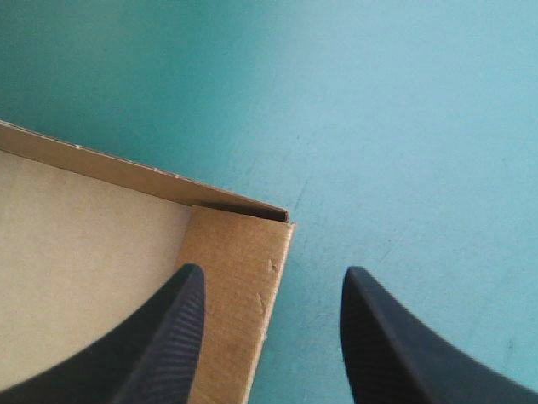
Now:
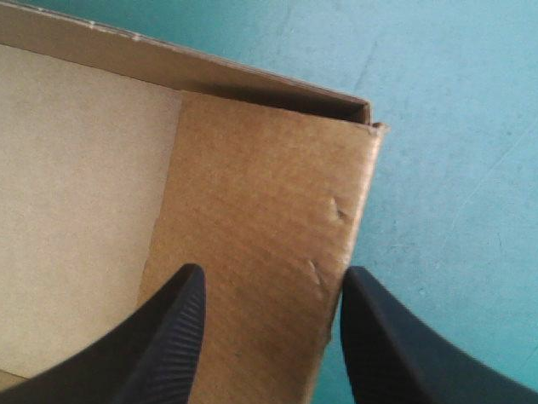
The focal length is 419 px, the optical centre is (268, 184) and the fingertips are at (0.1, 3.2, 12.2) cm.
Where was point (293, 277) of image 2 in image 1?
[248, 304]
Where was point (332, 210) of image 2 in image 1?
[269, 265]
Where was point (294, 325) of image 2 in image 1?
[247, 331]
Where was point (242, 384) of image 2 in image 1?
[216, 375]
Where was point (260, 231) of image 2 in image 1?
[232, 281]
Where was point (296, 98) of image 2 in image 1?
[254, 209]
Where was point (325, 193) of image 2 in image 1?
[266, 257]
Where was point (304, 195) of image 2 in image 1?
[256, 259]
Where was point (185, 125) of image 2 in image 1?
[192, 225]
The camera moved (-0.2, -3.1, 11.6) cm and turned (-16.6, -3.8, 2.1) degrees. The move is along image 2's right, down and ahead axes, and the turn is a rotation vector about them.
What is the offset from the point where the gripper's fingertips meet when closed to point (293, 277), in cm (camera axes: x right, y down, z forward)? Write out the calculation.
Match in image 1: (248, 304)
Lens distortion: small
With the camera's turn undone = (248, 304) rotated by (16.6, 3.8, -2.1) degrees = (278, 180)
Parallax in y = 180 − 277 = -97 px
Pixels from centre = 180 − 184 = -4 px
Depth = (focal length × move down − pixels from centre × move ahead) ÷ parallax = (419 × (-3.1) − (-4) × 11.6) ÷ (-97) = (-1298.9 − (-46.4)) ÷ (-97) = -1252.5 ÷ (-97) = 12.9 cm
Right of the camera = (x − centre x) × depth ÷ focal length = (293 − 268) × 12.9 ÷ 419 = 0.8 cm
Down from the camera = (y − centre y) × depth ÷ focal length = (277 − 184) × 12.9 ÷ 419 = 2.9 cm
Offset = (right, down, depth) − fingertips = (0.8, 2.9, 12.9) − (0.1, 3.2, 12.2) = (0.7, -0.3, 0.7) cm
Between the fingers? maybe
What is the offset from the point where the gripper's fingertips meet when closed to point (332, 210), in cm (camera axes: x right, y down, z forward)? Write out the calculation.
Match in image 1: (269, 265)
Lens distortion: small
With the camera's turn undone = (269, 265) rotated by (16.6, 3.8, -2.1) degrees = (298, 142)
Parallax in y = 142 − 210 = -68 px
Pixels from centre = 142 − 184 = -42 px
Depth = (focal length × move down − pixels from centre × move ahead) ÷ parallax = (419 × (-3.1) − (-42) × 11.6) ÷ (-68) = (-1298.9 − (-487.2)) ÷ (-68) = -811.7 ÷ (-68) = 11.9 cm
Right of the camera = (x − centre x) × depth ÷ focal length = (332 − 268) × 11.9 ÷ 419 = 1.8 cm
Down from the camera = (y − centre y) × depth ÷ focal length = (210 − 184) × 11.9 ÷ 419 = 0.7 cm
Offset = (right, down, depth) − fingertips = (1.8, 0.7, 11.9) − (0.1, 3.2, 12.2) = (1.7, -2.5, -0.3) cm
Between the fingers? no
